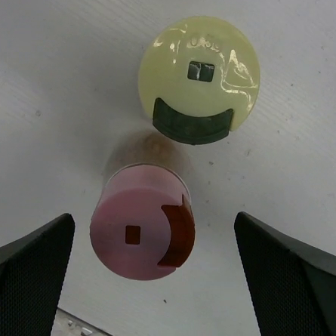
required jaw opening for the pale-yellow-capped jar located at (201,78) = 4.5 centimetres
the pale-yellow-capped jar located at (201,78) → the pink-capped jar located at (140,233) length = 6.7 centimetres
nearer item, the pink-capped jar located at (140,233) vs the pale-yellow-capped jar located at (201,78) = the pale-yellow-capped jar
